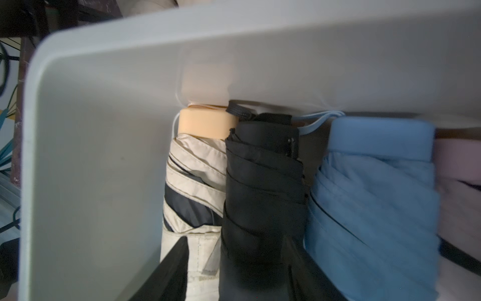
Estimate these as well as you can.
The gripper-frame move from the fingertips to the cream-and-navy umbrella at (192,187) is 3.5 centimeters to the left, 0.3 centimeters up and 4.3 centimeters forward.
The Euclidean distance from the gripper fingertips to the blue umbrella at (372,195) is 8.4 centimeters.
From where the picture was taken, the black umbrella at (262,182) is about 10.3 centimeters away.
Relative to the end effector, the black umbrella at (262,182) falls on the right.
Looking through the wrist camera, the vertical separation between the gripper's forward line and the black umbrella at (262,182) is 2.4 centimeters up.
